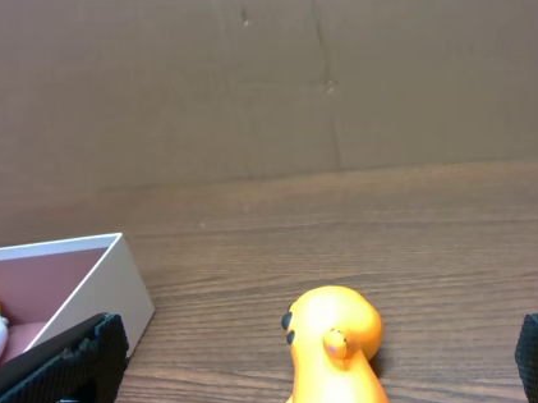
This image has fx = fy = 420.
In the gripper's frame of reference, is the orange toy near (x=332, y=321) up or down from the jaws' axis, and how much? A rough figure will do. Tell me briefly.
It's 5 in down in the gripper's frame.

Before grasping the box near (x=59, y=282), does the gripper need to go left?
yes

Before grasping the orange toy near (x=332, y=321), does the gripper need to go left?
no

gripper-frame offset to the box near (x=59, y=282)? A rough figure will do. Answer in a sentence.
It's 10 in left, 7 in down and 10 in forward in the gripper's frame.

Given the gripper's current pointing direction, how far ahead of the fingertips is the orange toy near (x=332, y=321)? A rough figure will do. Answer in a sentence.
The along-axis distance from the fingertips to the orange toy near (x=332, y=321) works out to 6 in.

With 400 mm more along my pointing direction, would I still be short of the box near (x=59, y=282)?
no

